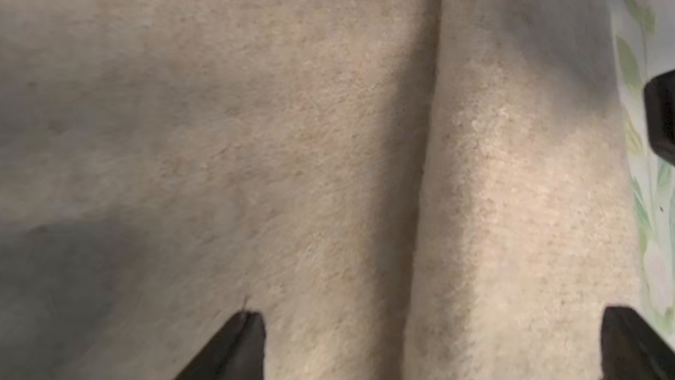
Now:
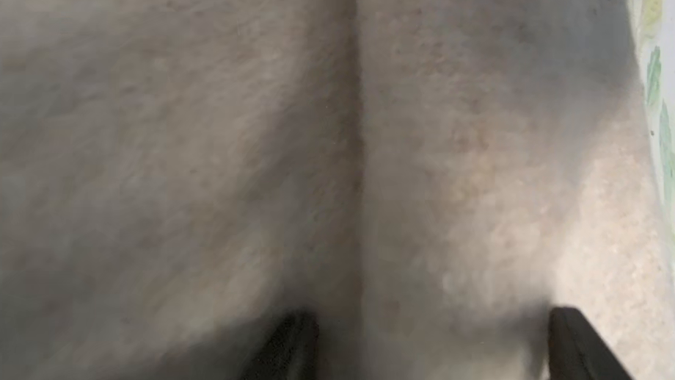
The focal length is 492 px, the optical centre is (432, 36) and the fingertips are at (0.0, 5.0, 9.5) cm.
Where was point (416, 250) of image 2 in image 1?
[461, 108]
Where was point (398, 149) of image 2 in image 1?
[456, 63]
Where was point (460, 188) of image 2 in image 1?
[486, 81]
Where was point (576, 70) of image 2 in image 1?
[561, 59]
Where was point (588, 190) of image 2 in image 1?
[569, 141]
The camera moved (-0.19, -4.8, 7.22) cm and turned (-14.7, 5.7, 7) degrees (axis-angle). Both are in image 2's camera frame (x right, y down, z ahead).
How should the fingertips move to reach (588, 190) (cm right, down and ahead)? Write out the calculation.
Match in image 1: (569, 141)
Lens distortion: small
Corrected for the turn = (569, 141) rotated by (14.7, -5.7, -7) degrees = (519, -1)
Disparity in y = -1 - 190 = -191 px
Pixels from centre = -1 - 36 = -37 px
Depth = (focal length · move down - pixels from centre · move ahead) / disparity = (492 · (-4.8) - (-37) · 7.22) / (-191) = (-2361.6 - (-267.14)) / (-191) = -2094.46 / (-191) = 11.0 cm
Right of the camera ≈ 3.5 cm
Down from the camera ≈ 3.2 cm
Offset = (right, down, depth) - fingertips = (3.5, 3.2, 11.0) - (0.0, 5.0, 9.5) = (3.5, -1.8, 1.5) cm
Between the fingers? no
